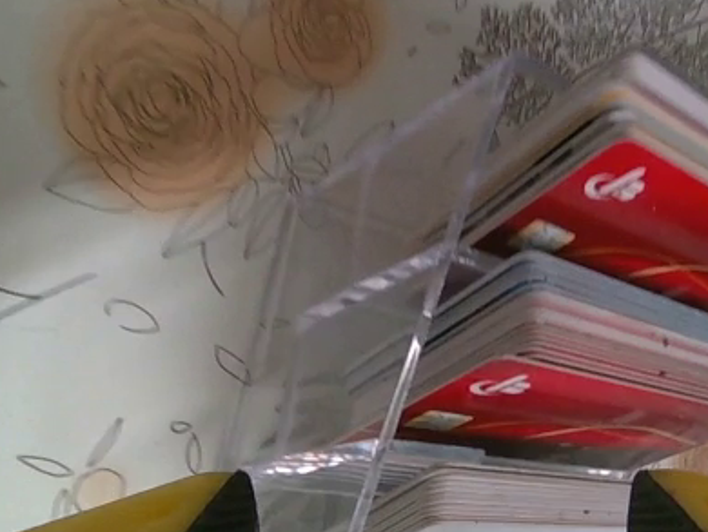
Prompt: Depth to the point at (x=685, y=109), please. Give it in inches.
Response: Roughly 4.3 inches.

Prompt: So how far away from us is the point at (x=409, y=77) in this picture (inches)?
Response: Its depth is about 7.0 inches.

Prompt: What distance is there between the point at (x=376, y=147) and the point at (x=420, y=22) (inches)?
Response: About 1.6 inches.

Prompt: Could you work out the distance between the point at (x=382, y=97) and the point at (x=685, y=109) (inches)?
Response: My estimate is 3.2 inches.

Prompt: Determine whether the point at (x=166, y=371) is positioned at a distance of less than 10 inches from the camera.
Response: yes

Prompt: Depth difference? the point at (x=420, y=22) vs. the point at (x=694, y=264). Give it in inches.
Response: That's about 1.7 inches.

